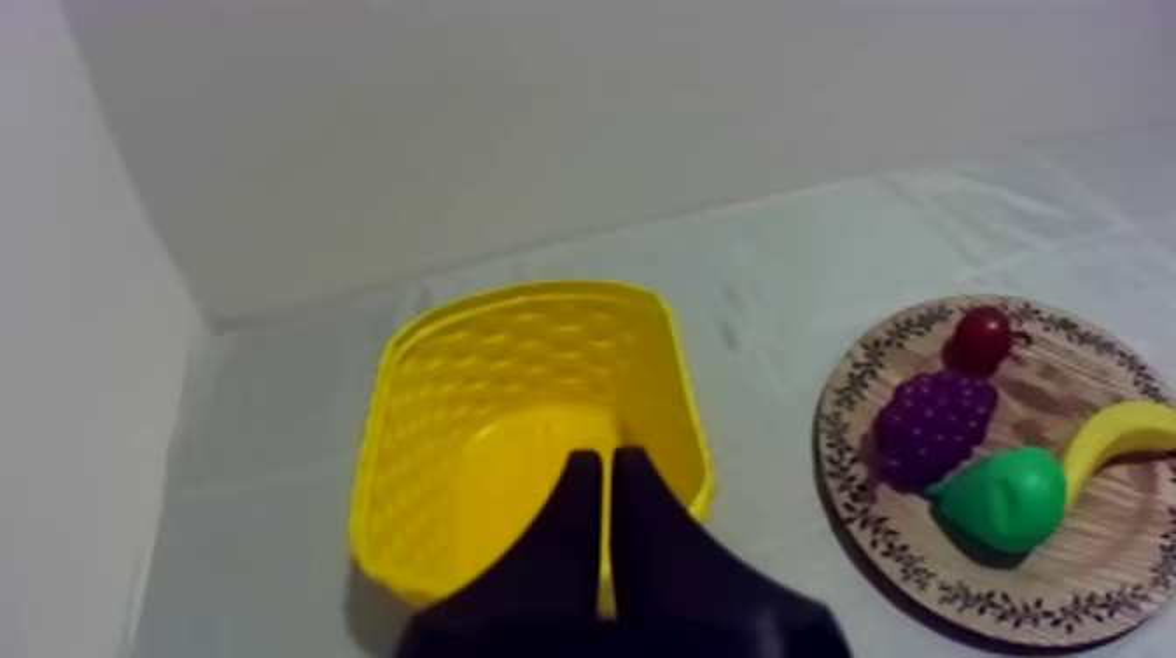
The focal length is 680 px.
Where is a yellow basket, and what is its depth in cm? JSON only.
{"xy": [532, 373], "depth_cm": 50.6}
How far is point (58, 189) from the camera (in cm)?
43.4
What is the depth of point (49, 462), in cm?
37.1
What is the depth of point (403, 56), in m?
0.571
